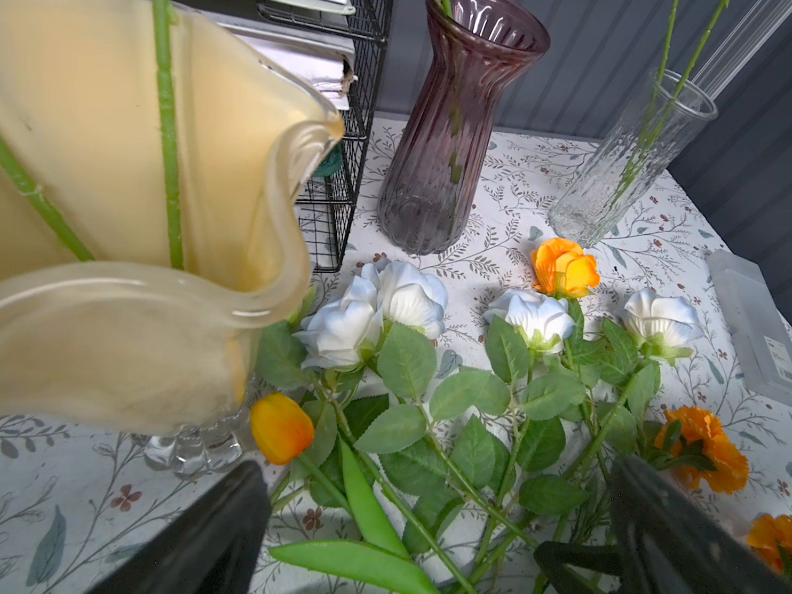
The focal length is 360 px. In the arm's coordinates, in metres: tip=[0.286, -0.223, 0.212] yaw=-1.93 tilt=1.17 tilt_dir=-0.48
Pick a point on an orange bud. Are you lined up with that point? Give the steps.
Orange bud: pixel (280, 424)
Where the gripper would land if lowered vertically: (357, 539)
Error right in the image ≈ -0.059 m
Error up in the image ≈ 0.056 m
Image right, in the arm's axes = (cos(yaw), sin(yaw)) = (cos(-1.93), sin(-1.93)) = (-0.352, -0.936)
Image up, in the arm's axes = (-sin(yaw), cos(yaw)) = (0.936, -0.352)
Move = error right × image right + error up × image up = -0.059 × (-0.352, -0.936) + 0.056 × (0.936, -0.352) = (0.073, 0.036) m
New position = tip + move = (0.286, -0.223) + (0.073, 0.036) = (0.359, -0.187) m
Distance to move = √(0.073² + 0.036²) = 0.081 m
Lined up (within 0.02 m)? 0.081 ≥ 0.02, so no
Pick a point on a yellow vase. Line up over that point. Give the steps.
Yellow vase: pixel (120, 341)
Where the gripper would land if lowered vertically: (357, 539)
Error right in the image ≈ -0.081 m
Error up in the image ≈ 0.021 m
Image right, in the arm's axes = (cos(yaw), sin(yaw)) = (cos(-1.93), sin(-1.93)) = (-0.352, -0.936)
Image up, in the arm's axes = (-sin(yaw), cos(yaw)) = (0.936, -0.352)
Move = error right × image right + error up × image up = -0.081 × (-0.352, -0.936) + 0.021 × (0.936, -0.352) = (0.048, 0.068) m
New position = tip + move = (0.286, -0.223) + (0.048, 0.068) = (0.334, -0.155) m
Distance to move = √(0.048² + 0.068²) = 0.083 m
Lined up to begin with (within 0.02 m)? 0.083 ≥ 0.02, so no
